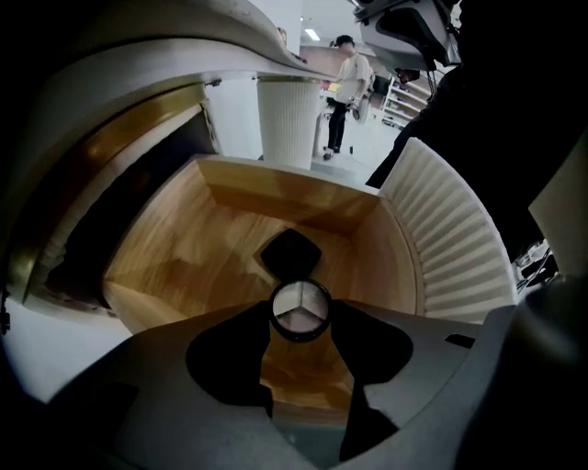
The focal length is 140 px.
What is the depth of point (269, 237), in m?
0.225
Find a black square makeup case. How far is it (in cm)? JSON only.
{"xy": [291, 254], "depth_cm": 19.5}
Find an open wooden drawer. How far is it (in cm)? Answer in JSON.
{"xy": [185, 249], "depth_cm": 19.2}
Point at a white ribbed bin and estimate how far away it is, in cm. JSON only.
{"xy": [287, 124], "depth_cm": 49.1}
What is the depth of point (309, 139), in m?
0.605
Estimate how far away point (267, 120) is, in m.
0.481
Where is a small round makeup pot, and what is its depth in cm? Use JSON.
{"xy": [300, 311], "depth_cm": 9.7}
